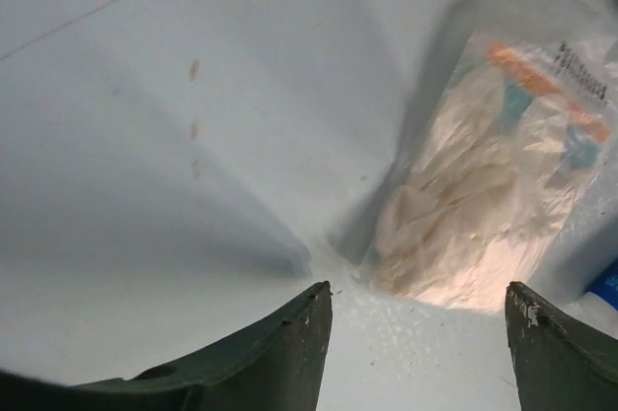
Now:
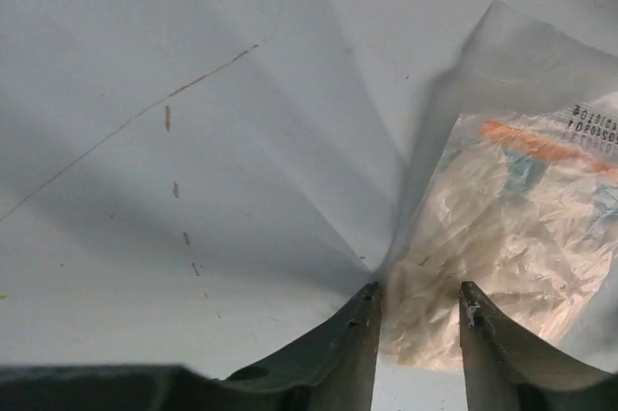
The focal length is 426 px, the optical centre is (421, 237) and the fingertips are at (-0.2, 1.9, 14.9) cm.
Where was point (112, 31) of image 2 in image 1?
out of view
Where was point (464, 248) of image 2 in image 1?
[462, 174]
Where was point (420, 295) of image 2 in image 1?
[418, 222]
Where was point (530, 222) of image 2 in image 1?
[516, 151]
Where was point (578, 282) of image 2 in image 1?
[545, 217]
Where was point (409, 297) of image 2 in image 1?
[407, 223]
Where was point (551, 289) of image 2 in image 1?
[527, 222]
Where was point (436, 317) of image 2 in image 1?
[433, 247]
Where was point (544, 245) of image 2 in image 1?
[523, 177]
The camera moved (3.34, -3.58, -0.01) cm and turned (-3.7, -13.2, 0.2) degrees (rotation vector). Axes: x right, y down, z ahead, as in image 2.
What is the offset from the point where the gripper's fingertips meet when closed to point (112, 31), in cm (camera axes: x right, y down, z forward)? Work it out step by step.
Match in image 1: out of view, so can't triangulate
Estimated depth ≈ 8.9 cm
Right of the camera = (x − centre x) × depth / focal length = (112 − 421) × 8.9 / 426 = -6.5 cm
Down from the camera = (y − centre y) × depth / focal length = (31 − 237) × 8.9 / 426 = -4.3 cm
From the fingertips = (right, down, depth) − fingertips = (-6.5, -4.3, 8.9) − (-0.2, 1.9, 14.9) = (-6.3, -6.2, -6.0) cm
If I closed now, would that point be between the fingertips? no
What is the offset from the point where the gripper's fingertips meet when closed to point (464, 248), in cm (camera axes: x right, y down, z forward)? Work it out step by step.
Match in image 1: (462, 174)
Lens distortion: small
Without the rotation = (462, 174) rotated by (3.7, 13.2, -0.2) degrees = (566, 141)
Shift in y = 141 − 248 = -107 px
Pixels from centre = 141 − 237 = -96 px
Depth = (focal length × move down − pixels from centre × move ahead) / shift = (426 × (-3.58) − (-96) × (-0.01)) / (-107) = (-1525.08 − 0.96) / (-107) = -1526.04 / (-107) = 14.3 cm
Right of the camera = (x − centre x) × depth / focal length = (464 − 421) × 14.3 / 426 = 1.4 cm
Down from the camera = (y − centre y) × depth / focal length = (248 − 237) × 14.3 / 426 = 0.4 cm
From the fingertips = (right, down, depth) − fingertips = (1.4, 0.4, 14.3) − (-0.2, 1.9, 14.9) = (1.6, -1.5, -0.6) cm
If I closed now, would that point be between the fingertips? maybe
